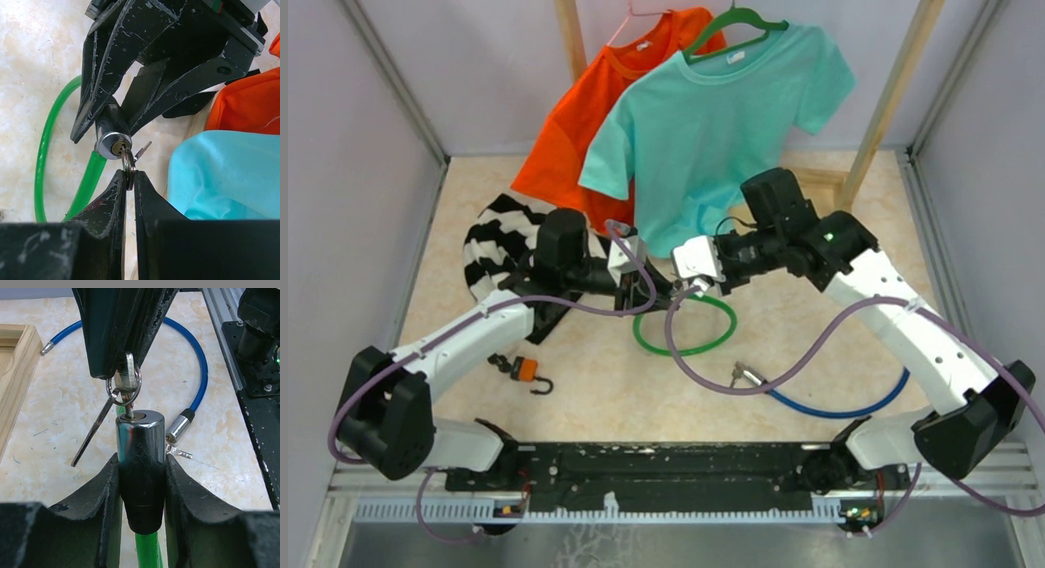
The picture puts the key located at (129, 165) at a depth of fourteen centimetres.
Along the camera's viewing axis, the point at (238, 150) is thirty-five centimetres out.
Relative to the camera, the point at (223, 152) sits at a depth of thirty-seven centimetres.
